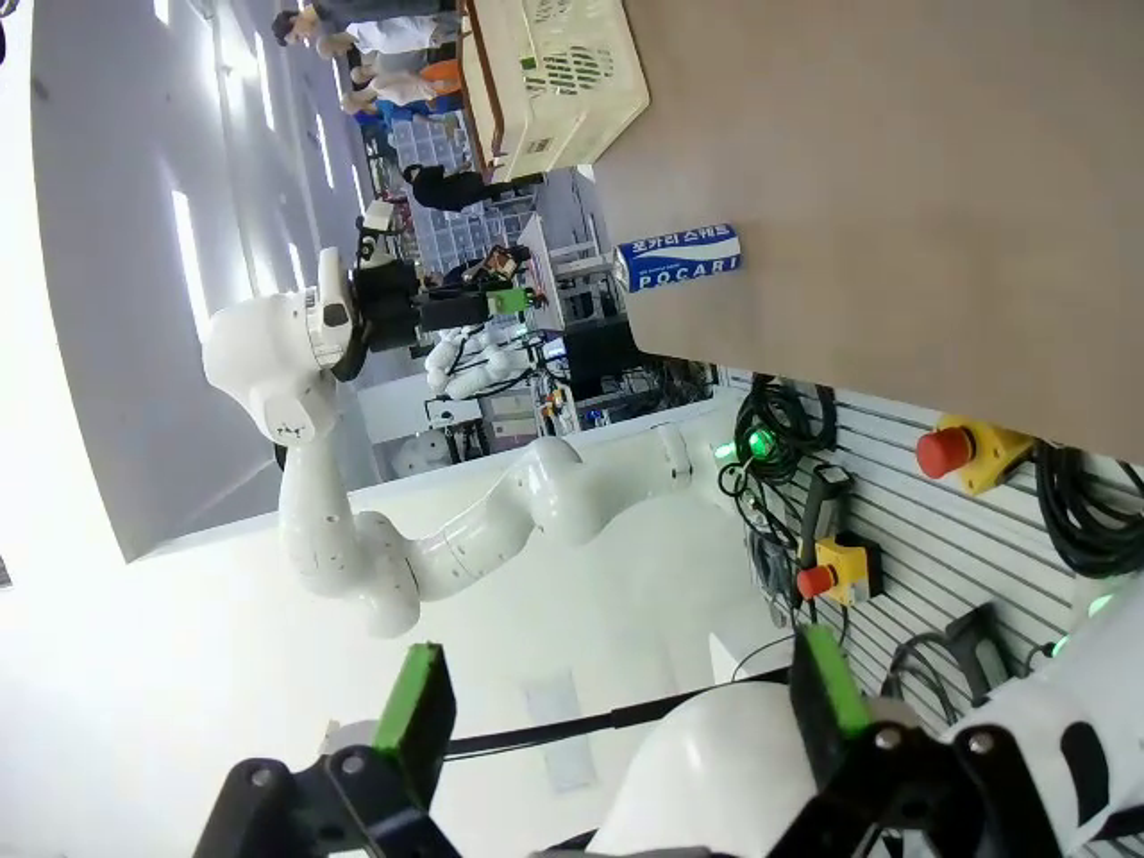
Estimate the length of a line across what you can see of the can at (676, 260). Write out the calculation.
Physical size ≈ 5.0 cm
Opposite edges: (671, 233), (681, 280)
Apparent size = √((681 - 671)² + (280 - 233)²) = 48 px
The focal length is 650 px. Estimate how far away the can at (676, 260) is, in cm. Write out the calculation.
Distance from the camera = focal length · physical size / apparent size = 650 · 5.0 / 48 = 67.7 cm
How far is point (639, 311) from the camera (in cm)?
118.1
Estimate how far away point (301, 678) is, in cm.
207.9
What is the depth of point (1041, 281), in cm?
26.8
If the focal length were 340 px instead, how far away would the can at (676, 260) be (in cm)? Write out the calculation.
Distance from the camera = focal length · physical size / apparent size = 340 · 5.0 / 48 = 35.4 cm
